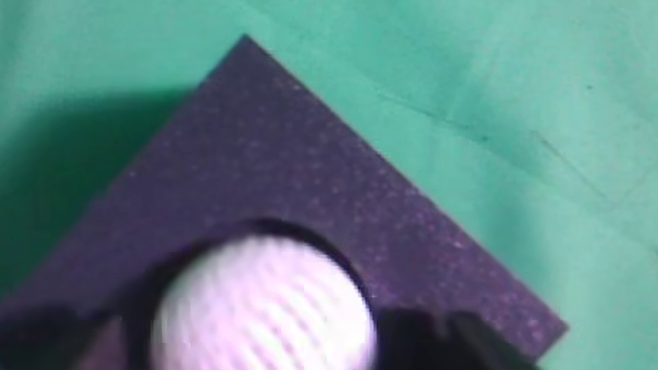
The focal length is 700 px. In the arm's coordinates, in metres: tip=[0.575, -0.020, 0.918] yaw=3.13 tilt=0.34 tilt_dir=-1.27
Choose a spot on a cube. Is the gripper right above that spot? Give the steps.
Cube: pixel (324, 185)
Going straight down, the gripper lands at: (277, 304)
Gap right in the image ≈ 0.008 m
Gap up in the image ≈ 0.019 m
Image right, in the arm's axes = (cos(yaw), sin(yaw)) = (cos(3.13), sin(3.13)) = (-1.000, 0.012)
Image up, in the arm's axes = (-sin(yaw), cos(yaw)) = (-0.012, -1.000)
Move = gap right · image right + gap up · image up = 0.008 · (-1.000, 0.012) + 0.019 · (-0.012, -1.000) = (-0.008, -0.019) m
Target = tip + move = (0.575, -0.020) + (-0.008, -0.019) = (0.567, -0.039) m
Distance to move = √((-0.008)² + (-0.019)²) = 0.021 m
Lined up (within 0.02 m)? 0.021 ≥ 0.02, so no
